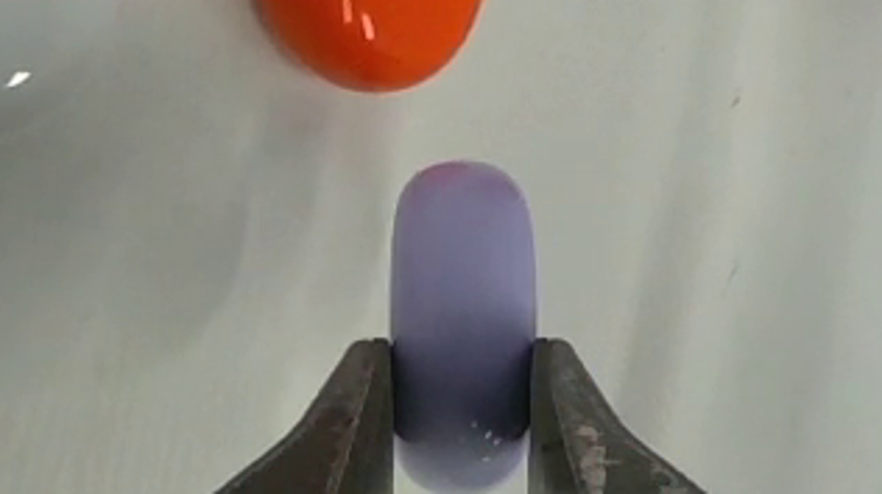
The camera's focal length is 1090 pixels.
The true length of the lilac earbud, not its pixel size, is 4.4 cm.
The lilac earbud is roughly 1.8 cm across.
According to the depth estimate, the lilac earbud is 14.2 cm from the camera.
